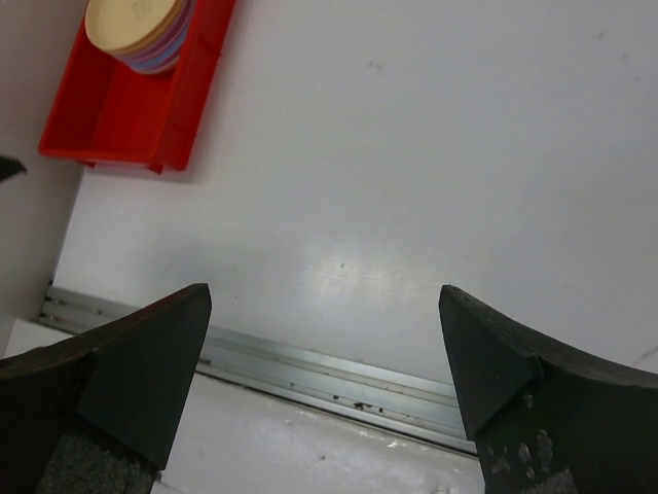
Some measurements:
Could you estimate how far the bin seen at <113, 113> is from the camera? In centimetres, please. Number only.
74.6

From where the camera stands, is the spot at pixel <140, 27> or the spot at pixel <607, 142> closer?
spot at pixel <607, 142>

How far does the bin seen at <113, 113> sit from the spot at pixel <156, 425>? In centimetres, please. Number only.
79.3

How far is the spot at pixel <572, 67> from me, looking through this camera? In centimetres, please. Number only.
44.1

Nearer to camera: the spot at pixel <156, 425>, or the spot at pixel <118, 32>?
spot at pixel <156, 425>

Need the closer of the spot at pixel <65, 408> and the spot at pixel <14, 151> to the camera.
spot at pixel <65, 408>

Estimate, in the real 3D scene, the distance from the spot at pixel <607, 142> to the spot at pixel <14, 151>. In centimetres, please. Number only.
87.8

